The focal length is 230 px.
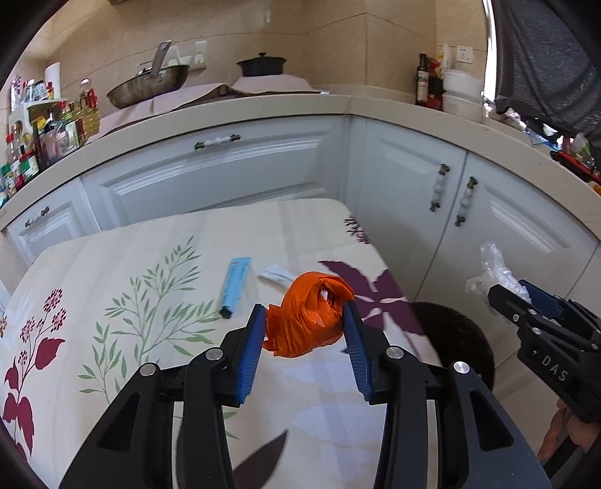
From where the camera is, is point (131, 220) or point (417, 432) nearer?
point (417, 432)

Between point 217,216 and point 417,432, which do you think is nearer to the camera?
point 417,432

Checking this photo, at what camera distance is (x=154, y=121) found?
0.382 m

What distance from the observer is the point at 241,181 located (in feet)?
1.970

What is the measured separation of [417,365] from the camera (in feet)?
0.219

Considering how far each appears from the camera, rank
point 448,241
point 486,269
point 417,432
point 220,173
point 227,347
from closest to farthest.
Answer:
point 417,432 → point 227,347 → point 486,269 → point 448,241 → point 220,173

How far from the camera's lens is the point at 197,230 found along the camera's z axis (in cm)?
32.1

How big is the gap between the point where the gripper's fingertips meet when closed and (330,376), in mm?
72

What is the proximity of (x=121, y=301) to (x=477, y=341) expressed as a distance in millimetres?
602

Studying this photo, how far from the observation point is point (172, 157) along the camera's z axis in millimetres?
466

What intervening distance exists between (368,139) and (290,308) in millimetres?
645

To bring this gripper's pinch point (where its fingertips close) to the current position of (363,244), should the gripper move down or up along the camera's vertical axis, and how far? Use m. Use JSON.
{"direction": "up", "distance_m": 0.045}

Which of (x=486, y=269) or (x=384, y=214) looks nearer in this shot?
(x=486, y=269)

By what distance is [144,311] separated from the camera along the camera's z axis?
202mm

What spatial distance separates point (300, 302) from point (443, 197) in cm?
49.1

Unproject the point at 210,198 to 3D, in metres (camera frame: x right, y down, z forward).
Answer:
(-0.254, -0.149, 0.584)

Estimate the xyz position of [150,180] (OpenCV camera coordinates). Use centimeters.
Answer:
(-38.9, -18.4, 47.1)

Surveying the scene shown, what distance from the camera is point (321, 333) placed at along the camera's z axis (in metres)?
0.109

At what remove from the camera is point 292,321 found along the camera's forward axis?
10.9 cm

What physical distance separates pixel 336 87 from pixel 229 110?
54.6cm

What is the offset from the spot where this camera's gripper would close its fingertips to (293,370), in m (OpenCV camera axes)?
(-0.007, 0.058, 0.035)

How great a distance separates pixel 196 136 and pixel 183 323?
0.466 metres

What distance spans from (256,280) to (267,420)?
0.144 meters

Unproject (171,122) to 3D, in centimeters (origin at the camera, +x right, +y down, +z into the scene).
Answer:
(-30.5, -30.0, 40.7)

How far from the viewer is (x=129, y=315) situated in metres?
0.196

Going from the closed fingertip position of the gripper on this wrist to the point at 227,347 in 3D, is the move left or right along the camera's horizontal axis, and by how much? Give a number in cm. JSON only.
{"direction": "left", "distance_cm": 3.0}

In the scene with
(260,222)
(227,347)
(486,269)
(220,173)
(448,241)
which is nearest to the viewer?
(227,347)
